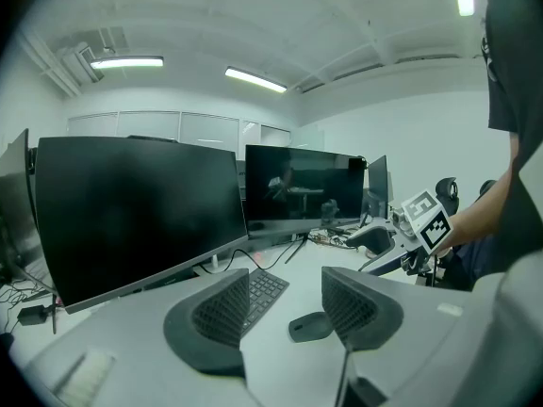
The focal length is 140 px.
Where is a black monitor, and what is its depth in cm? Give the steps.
Position in the image: (297, 190)
Edges: (305, 150), (305, 231)
Size in the image = 231 - 150 = 81 px
Actual size ≈ 35.8 cm
Depth = focal length * actual size / size in the image = 140 * 35.8 / 81 = 61.9 cm
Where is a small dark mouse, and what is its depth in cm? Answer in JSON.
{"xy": [313, 326], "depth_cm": 26.3}
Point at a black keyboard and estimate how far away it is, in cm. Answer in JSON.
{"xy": [267, 287], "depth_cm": 39.0}
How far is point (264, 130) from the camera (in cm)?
321.7
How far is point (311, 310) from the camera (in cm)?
32.3
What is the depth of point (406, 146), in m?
2.00
